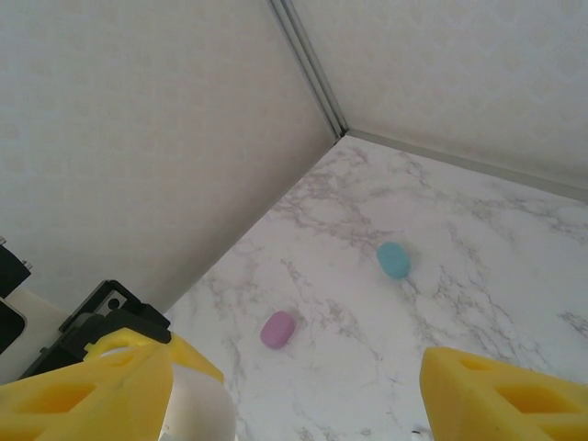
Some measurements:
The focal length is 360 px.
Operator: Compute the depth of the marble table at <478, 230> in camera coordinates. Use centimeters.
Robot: Approximately 54.6 cm.
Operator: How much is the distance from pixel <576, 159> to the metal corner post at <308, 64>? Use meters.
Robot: The distance is about 0.527 m.
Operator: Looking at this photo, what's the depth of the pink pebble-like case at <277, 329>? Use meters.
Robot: Around 0.570 m.
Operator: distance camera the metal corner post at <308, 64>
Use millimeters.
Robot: I'd estimate 785 mm.
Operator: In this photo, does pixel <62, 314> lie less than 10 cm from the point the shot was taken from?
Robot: No
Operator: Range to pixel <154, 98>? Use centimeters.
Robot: The depth is 64.6 cm.
